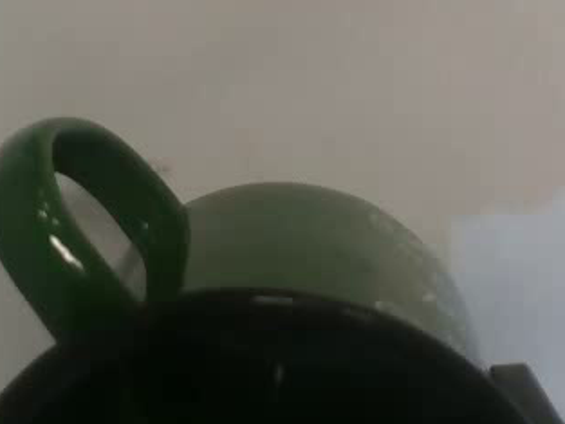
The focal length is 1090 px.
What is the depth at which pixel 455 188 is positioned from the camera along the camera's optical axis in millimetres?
252

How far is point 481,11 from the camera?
0.804 ft

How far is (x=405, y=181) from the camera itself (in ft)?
0.83

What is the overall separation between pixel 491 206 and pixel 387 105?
0.111ft

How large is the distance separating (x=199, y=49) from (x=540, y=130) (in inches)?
3.17

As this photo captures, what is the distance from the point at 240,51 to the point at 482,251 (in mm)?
73

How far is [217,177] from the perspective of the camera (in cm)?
26.0

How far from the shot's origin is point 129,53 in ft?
0.85

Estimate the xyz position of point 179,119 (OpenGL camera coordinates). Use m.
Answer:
(-0.024, 0.022, -0.259)

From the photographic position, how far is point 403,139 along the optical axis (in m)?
0.25

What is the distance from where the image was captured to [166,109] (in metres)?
0.26

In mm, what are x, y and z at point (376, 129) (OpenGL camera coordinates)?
(22, 19, -253)

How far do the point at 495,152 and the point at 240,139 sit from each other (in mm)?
59

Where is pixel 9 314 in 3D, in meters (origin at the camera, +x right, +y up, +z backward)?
(-0.068, -0.026, -0.274)

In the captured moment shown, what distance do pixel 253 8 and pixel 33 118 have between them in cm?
6.0

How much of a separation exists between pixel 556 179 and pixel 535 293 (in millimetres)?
27

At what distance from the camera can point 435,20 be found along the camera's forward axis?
0.809 ft

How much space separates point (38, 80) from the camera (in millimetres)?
262
